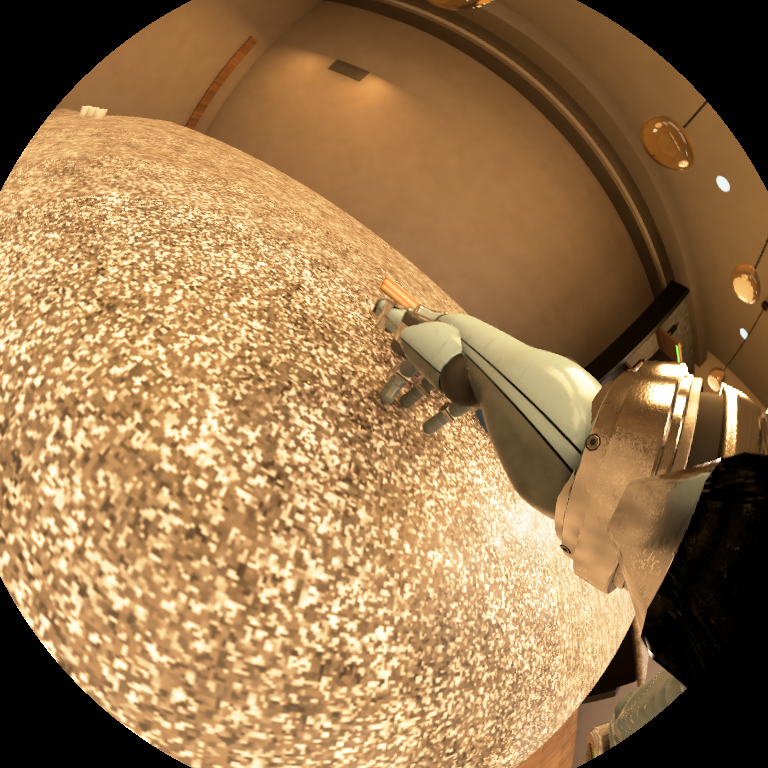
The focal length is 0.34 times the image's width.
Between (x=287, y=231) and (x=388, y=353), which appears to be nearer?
(x=388, y=353)

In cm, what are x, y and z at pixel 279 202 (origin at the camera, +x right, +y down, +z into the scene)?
(-24.6, -42.8, 47.1)

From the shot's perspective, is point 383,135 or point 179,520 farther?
point 383,135

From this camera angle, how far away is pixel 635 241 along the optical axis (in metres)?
2.317

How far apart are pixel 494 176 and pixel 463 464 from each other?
387.2 cm

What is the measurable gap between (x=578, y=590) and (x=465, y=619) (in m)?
0.372

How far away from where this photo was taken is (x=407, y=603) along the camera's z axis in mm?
122

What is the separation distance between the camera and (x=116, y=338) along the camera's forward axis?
97 mm

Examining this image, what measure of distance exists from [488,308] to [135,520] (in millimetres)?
4108

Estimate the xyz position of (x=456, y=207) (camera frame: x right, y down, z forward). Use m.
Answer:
(0.973, -2.368, 2.821)

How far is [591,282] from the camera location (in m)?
3.024

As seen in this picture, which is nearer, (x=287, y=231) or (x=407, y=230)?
(x=287, y=231)

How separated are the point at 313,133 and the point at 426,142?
1.565 m

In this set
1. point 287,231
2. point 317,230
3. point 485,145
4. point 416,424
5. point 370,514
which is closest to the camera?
point 370,514

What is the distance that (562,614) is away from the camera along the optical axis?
0.645 feet

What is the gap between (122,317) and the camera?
0.344 feet

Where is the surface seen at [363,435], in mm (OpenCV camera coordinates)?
(-16, 41, 201)

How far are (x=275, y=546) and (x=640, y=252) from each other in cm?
542.3

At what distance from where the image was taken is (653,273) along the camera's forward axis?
7.804ft

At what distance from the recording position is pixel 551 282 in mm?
3188

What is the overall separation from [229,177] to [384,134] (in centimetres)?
340.8

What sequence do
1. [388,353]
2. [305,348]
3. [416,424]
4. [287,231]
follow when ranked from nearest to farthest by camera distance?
[305,348] → [416,424] → [388,353] → [287,231]

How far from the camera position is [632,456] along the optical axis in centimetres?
3.1
